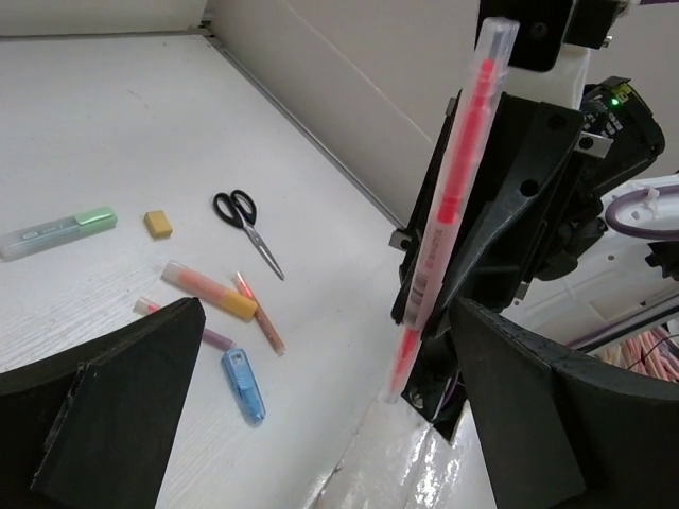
Question: how much deeper in the frame is the spot at (x=446, y=354) than the spot at (x=580, y=64)
Answer: approx. 410 mm

Question: Work out how far the spot at (x=369, y=270) is from the camera's viewpoint.
Answer: approx. 705 mm

Question: Measure how far the spot at (x=21, y=463) and the spot at (x=23, y=249) are from each other.
Answer: approx. 444 mm

Question: Tell me the distance from the viewpoint to the spot at (x=379, y=294).
Answer: approx. 685 mm

Question: between the spot at (x=262, y=84) and the spot at (x=23, y=249) which is further from camera
Answer: the spot at (x=262, y=84)

Question: what's the real distance the spot at (x=262, y=84) to the spot at (x=580, y=64)
Answer: approx. 786 mm

